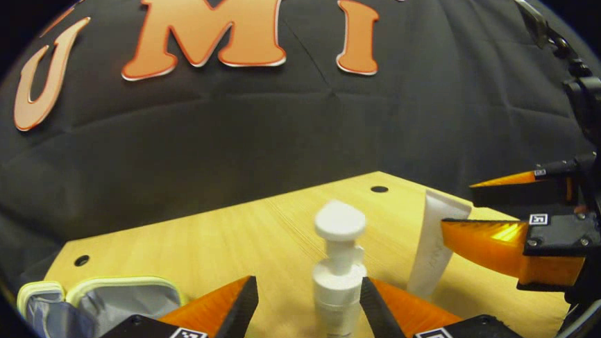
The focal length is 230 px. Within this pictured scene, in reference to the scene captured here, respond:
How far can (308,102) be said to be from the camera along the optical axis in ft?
2.014

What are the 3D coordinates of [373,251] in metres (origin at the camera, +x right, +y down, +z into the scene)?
(0.132, 0.168, 0.362)

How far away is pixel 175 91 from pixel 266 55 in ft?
0.805

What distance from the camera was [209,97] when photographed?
0.484 metres

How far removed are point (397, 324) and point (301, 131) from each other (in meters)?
0.600

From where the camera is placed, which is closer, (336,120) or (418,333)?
(418,333)

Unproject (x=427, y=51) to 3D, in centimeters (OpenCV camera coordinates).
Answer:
(52.7, -59.5, 71.7)

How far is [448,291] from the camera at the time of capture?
23.5 centimetres

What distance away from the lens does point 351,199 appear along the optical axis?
0.605 metres

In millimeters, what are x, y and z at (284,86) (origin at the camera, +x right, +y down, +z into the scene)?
(-45, -254, 561)

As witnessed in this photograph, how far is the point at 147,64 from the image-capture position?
36.5 cm

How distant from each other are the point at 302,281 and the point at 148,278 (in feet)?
0.775

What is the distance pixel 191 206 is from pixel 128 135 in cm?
27.9

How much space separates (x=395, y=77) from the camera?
73.3cm

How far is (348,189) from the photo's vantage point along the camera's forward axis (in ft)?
2.260

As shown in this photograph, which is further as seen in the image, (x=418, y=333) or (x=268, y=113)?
(x=268, y=113)

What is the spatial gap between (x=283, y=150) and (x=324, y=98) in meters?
0.214

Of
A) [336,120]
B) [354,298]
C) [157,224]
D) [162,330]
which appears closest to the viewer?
[162,330]

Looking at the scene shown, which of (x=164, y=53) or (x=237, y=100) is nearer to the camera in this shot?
(x=164, y=53)

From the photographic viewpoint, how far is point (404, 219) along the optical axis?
0.473 metres

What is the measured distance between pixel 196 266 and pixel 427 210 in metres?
0.398

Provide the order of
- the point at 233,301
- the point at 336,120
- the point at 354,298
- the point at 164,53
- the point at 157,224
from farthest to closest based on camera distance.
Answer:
the point at 336,120 → the point at 157,224 → the point at 164,53 → the point at 354,298 → the point at 233,301

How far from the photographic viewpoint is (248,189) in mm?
618
